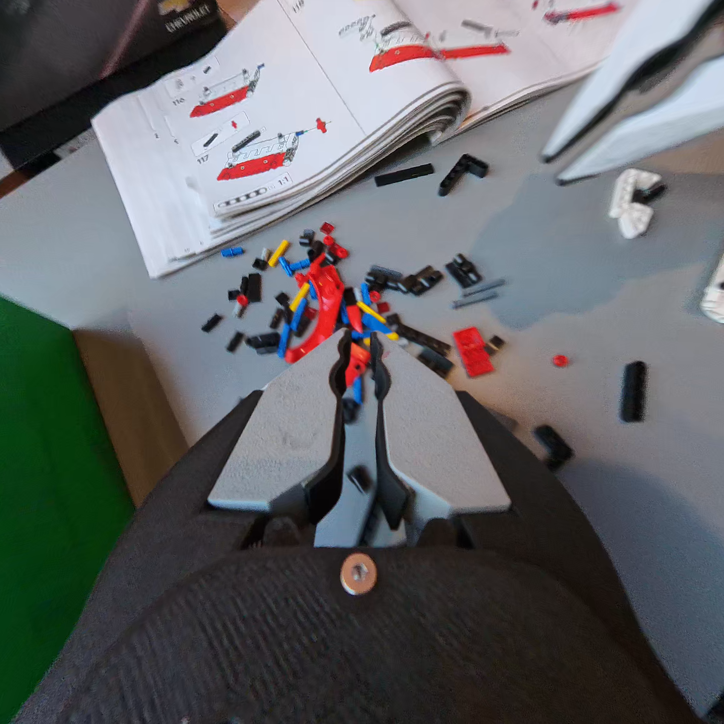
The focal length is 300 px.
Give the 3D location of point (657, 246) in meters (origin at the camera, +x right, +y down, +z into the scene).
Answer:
(0.214, -0.084, 0.220)

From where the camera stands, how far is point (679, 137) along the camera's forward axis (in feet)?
0.397

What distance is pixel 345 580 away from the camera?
5.0 cm

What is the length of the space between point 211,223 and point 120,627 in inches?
9.76

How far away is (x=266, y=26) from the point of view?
265mm

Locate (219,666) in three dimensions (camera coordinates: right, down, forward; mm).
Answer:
(-19, 41, 41)

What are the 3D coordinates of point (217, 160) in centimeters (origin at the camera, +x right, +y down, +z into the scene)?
(-12.0, -16.8, 25.3)

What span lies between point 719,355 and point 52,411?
0.411 m

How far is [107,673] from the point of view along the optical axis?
0.040 meters

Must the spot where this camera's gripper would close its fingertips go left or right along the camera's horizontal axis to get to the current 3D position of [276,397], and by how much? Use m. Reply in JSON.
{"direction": "left", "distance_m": 0.026}

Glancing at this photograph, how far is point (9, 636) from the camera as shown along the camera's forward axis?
0.339 ft

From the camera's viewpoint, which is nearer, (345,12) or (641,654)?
(641,654)

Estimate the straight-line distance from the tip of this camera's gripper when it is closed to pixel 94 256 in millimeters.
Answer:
247

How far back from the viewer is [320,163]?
23.3 cm

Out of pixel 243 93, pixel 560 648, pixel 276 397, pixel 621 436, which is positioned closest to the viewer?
pixel 560 648

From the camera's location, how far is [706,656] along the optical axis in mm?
161

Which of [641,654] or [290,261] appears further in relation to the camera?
[290,261]

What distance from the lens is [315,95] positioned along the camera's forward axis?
24.2 cm

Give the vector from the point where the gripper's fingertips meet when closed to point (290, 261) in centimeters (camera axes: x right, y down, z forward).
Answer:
(-5.5, -6.3, 8.3)

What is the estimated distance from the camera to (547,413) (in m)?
0.197

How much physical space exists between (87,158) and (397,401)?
372 millimetres

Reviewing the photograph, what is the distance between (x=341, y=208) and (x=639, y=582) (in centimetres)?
31.1

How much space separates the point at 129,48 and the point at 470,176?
349mm

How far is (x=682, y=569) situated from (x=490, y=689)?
0.735 feet

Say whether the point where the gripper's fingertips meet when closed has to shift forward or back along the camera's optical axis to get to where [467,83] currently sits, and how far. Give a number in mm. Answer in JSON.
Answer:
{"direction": "forward", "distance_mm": 104}

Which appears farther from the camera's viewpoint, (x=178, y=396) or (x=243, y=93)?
(x=243, y=93)

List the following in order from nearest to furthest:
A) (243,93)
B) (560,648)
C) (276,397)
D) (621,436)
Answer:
(560,648)
(276,397)
(621,436)
(243,93)
